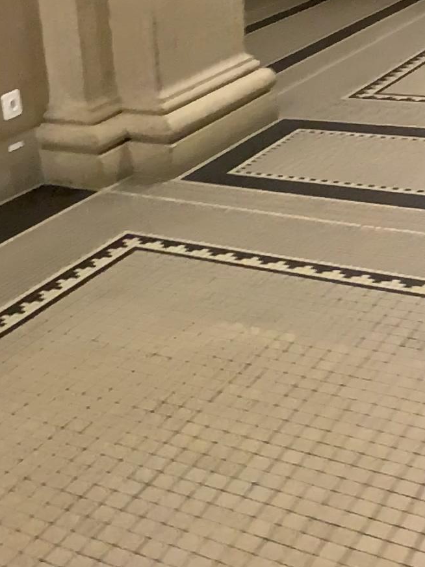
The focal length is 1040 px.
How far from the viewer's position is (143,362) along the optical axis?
233 cm

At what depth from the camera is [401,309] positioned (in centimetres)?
251

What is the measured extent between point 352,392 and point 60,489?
65 centimetres

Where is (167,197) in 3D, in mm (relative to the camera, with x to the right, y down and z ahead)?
(-146, -281, 3366)

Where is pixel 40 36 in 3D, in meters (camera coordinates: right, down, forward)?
(-0.58, -0.84, 3.50)

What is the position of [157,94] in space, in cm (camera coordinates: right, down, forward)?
(-19, -67, 366)

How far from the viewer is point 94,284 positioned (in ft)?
9.04

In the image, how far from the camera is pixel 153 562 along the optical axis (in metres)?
1.70

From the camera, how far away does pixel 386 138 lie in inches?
151

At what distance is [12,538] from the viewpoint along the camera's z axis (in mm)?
1770

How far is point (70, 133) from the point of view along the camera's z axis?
350 centimetres

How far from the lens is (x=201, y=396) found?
217 cm

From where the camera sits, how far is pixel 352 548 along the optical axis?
1.71m
